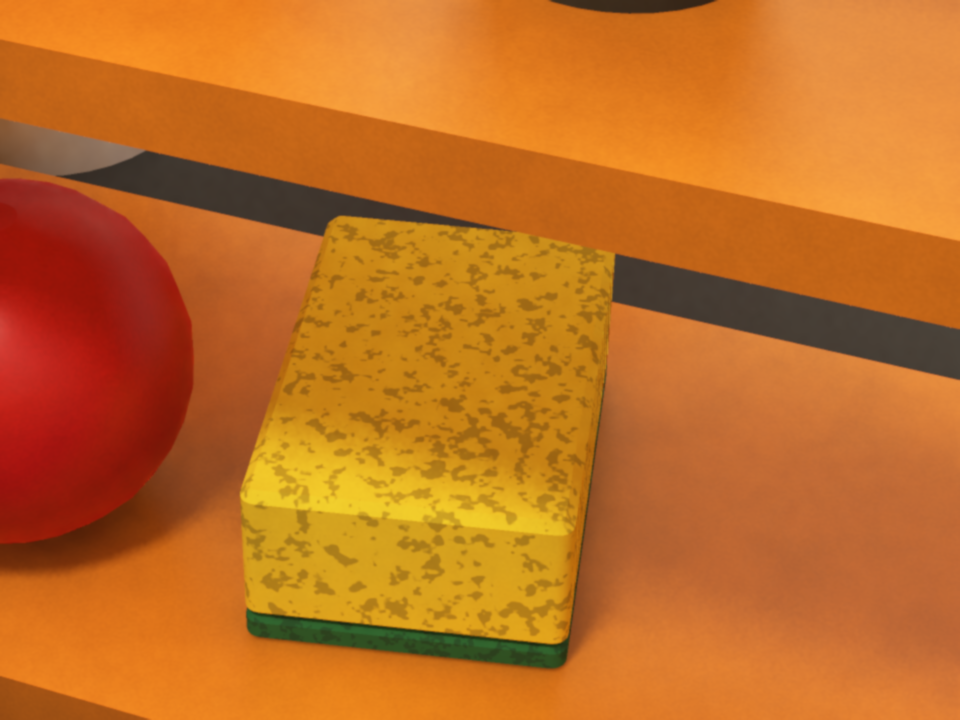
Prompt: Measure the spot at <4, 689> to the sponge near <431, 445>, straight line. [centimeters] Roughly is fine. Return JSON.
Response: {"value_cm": 10}

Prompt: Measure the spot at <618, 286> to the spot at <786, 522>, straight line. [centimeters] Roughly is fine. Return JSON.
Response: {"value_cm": 12}

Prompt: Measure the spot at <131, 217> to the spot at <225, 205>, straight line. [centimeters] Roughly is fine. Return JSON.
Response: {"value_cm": 4}

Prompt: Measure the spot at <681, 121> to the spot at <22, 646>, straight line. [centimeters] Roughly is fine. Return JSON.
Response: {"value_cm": 20}

